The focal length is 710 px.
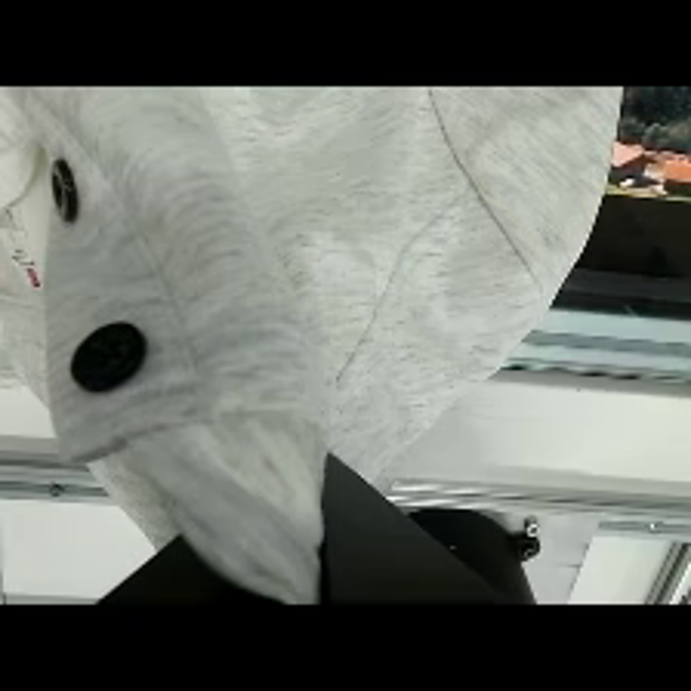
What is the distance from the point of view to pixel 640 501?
0.496 metres

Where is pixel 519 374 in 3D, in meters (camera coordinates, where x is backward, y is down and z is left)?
(-0.441, -0.005, -0.137)

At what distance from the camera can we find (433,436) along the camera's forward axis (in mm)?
463

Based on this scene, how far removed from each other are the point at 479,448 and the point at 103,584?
0.975 ft

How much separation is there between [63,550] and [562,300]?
38.3cm

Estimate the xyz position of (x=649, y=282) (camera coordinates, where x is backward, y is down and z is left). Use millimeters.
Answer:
(-410, -58, -203)

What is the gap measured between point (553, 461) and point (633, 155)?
0.668ft

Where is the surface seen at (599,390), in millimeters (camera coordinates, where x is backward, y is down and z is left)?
(-449, 5, -190)

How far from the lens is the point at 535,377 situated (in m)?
0.443

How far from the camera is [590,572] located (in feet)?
1.761

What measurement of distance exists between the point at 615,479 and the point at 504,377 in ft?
0.403

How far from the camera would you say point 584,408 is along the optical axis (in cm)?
45.5

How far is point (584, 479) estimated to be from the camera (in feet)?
1.596

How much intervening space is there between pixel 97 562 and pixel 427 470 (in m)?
0.252

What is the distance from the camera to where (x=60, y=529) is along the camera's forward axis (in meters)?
0.506

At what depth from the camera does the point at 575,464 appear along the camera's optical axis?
0.480m

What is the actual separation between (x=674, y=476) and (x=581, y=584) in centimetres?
11.4

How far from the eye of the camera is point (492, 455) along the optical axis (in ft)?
1.554
